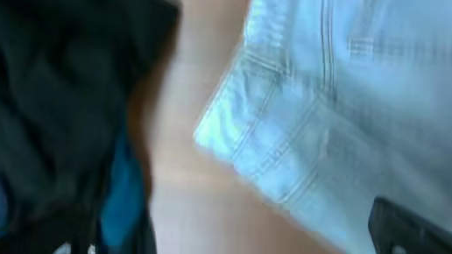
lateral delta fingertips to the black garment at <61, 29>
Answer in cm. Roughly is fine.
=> Left: 16 cm
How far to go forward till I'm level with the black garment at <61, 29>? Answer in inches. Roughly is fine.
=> ~7 in
